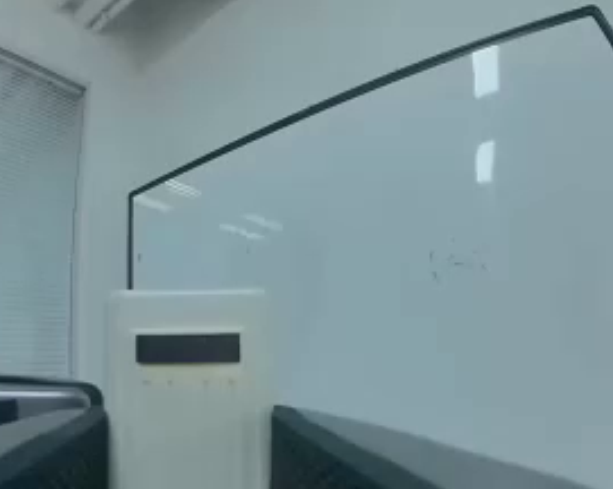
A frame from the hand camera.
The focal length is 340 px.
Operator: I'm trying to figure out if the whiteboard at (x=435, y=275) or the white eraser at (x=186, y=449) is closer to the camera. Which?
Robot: the white eraser
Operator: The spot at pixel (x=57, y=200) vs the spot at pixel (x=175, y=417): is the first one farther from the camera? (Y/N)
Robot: Y
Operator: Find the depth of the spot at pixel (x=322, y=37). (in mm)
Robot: 1151mm
